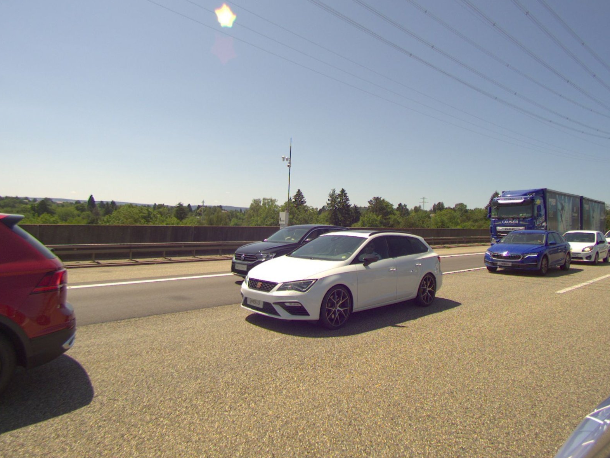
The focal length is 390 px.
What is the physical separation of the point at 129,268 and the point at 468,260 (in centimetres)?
1419

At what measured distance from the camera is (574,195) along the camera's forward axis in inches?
1099

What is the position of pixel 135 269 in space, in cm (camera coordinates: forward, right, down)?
(1285, -578, 131)

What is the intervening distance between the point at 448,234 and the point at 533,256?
21.0 meters

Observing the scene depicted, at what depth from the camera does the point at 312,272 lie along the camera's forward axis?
5.62m

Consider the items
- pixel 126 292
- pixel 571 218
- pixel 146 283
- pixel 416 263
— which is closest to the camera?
pixel 416 263

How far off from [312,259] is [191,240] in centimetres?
1237

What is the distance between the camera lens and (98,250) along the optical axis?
13620 millimetres

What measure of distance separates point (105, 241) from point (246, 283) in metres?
11.2

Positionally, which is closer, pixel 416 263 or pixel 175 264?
pixel 416 263

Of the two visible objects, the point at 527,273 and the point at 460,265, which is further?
the point at 460,265

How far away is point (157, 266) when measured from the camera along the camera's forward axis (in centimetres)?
1382

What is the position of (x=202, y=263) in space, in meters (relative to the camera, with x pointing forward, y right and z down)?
(15.14, -4.10, 1.30)

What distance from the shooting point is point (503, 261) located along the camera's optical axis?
13119mm

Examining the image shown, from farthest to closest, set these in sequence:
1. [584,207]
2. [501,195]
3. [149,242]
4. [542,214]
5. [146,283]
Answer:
[584,207]
[501,195]
[542,214]
[149,242]
[146,283]

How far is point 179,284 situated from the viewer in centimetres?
959

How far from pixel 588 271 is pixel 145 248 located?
16215mm

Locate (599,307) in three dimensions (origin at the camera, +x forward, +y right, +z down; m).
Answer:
(7.63, 5.61, 1.44)

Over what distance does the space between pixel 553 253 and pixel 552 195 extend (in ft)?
44.4

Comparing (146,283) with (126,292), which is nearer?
(126,292)

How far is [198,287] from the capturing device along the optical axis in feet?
30.0

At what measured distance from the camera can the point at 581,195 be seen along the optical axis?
1141 inches

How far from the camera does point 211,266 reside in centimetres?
1407
